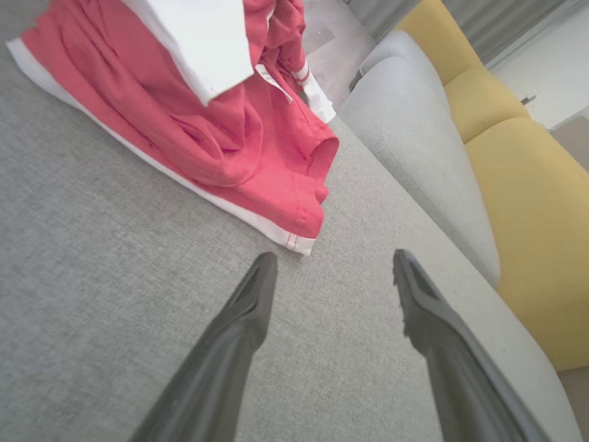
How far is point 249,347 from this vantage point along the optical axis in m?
0.076

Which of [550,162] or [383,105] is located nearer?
[383,105]

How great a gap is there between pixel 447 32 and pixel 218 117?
2.883m

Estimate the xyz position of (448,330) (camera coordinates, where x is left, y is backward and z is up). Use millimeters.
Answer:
(-37, -66, -26)

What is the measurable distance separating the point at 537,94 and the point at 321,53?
1524mm

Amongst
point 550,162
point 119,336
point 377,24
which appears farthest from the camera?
point 377,24

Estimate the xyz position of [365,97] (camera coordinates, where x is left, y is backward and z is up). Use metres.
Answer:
(-0.223, -0.935, 0.390)

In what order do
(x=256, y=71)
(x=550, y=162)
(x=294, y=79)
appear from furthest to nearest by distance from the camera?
(x=550, y=162) > (x=294, y=79) > (x=256, y=71)

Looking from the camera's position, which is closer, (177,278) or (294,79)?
(177,278)

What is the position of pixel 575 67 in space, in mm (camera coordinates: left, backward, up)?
(-1845, -1725, 1028)

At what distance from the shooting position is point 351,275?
229mm

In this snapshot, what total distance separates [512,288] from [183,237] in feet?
2.933

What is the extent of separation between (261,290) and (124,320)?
3.15 inches

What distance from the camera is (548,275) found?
689mm

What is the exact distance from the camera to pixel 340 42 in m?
2.158

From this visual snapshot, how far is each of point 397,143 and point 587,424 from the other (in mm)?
887

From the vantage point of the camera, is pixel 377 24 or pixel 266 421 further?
pixel 377 24

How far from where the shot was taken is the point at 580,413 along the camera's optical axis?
2.171 ft

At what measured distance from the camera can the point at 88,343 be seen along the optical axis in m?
0.122

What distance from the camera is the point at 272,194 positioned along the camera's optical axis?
187 mm

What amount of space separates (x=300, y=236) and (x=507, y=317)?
45.0cm

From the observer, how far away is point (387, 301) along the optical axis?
240 millimetres

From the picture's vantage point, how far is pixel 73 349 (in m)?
0.119
